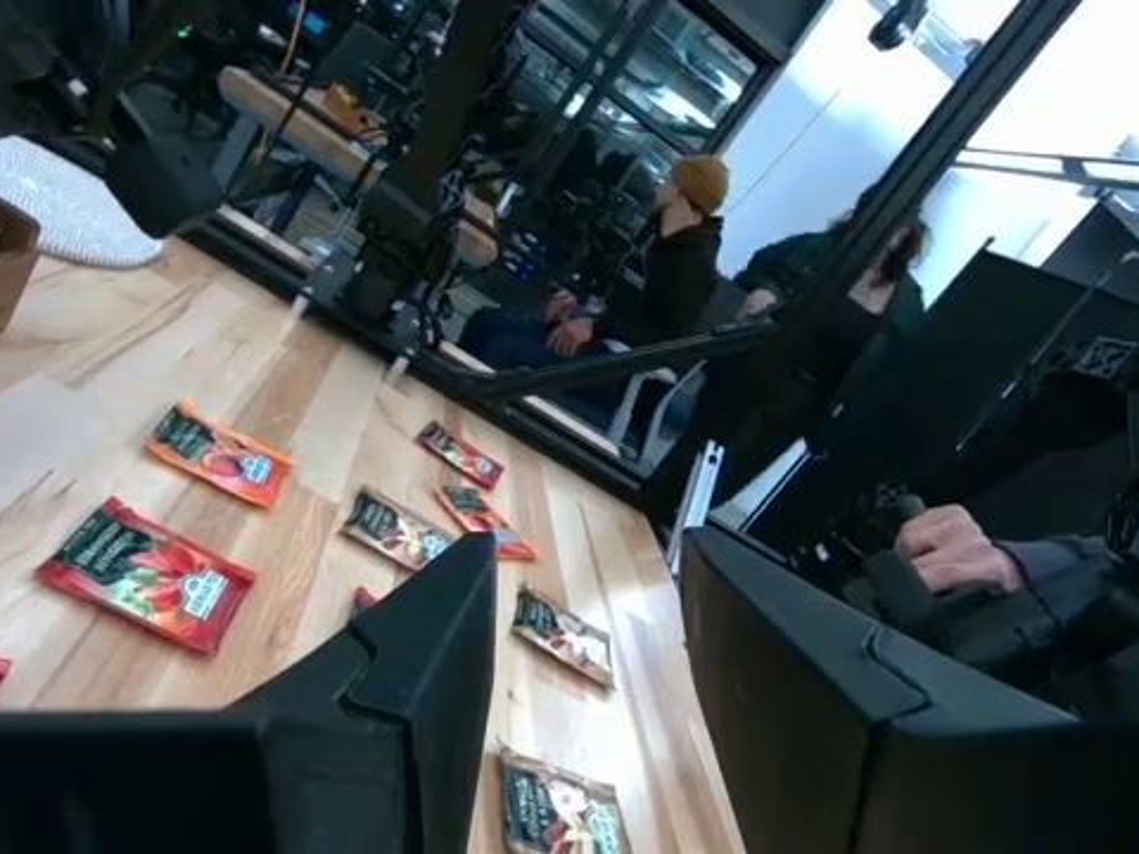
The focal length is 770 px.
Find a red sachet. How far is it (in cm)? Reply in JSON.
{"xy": [126, 565], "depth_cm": 32.5}
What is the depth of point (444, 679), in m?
0.071
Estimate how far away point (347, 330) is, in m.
0.737
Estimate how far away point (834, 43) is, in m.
3.454
